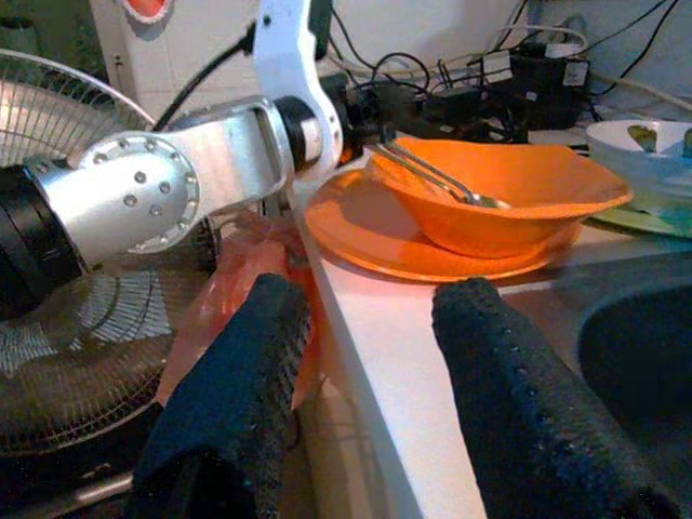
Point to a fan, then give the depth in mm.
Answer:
(66, 303), 532mm
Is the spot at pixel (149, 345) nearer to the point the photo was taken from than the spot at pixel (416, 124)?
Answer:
Yes.
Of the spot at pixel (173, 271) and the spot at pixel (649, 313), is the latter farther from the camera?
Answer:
No.
